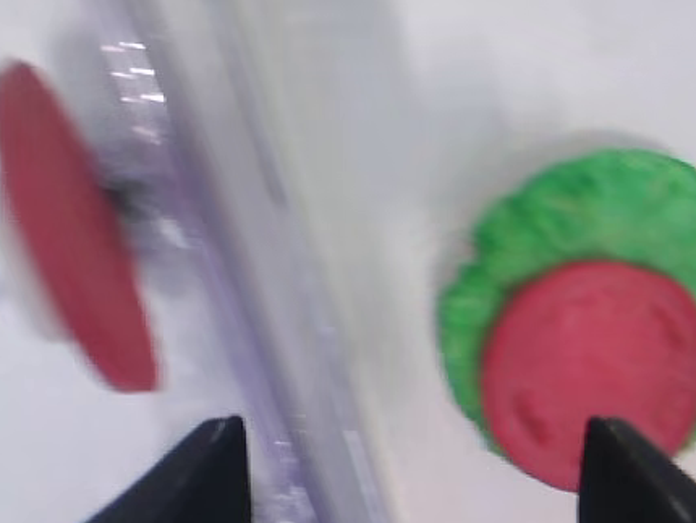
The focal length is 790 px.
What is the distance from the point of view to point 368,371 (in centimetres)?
27.4

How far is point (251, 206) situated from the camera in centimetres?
24.9

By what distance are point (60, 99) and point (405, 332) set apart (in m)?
0.13

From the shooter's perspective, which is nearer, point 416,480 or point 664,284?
point 664,284

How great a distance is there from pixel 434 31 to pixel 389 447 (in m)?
0.14

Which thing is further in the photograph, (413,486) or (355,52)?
(413,486)

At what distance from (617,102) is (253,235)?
0.13 meters

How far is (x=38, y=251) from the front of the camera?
16.0cm

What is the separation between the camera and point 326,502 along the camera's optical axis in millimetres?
286

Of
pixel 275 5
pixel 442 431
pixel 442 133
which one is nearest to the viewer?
pixel 275 5

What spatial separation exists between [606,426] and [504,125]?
0.17 m

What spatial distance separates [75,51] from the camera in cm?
22.8

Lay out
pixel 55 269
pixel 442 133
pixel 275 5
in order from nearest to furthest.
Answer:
pixel 55 269 < pixel 275 5 < pixel 442 133

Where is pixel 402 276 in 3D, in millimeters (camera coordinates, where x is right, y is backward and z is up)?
(18, -268, -5)

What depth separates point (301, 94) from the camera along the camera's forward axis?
0.24m

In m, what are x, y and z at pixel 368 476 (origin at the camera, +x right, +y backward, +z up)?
(0.007, -0.285, -0.077)

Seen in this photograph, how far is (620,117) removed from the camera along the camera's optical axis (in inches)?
10.51

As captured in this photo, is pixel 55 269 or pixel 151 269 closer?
pixel 55 269

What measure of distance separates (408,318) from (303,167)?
6.4 centimetres

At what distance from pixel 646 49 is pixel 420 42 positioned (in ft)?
0.26

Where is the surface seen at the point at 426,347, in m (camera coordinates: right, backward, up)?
(0.028, -0.277, -0.030)

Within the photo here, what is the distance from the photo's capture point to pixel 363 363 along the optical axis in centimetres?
27.3

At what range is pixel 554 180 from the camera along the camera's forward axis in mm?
246
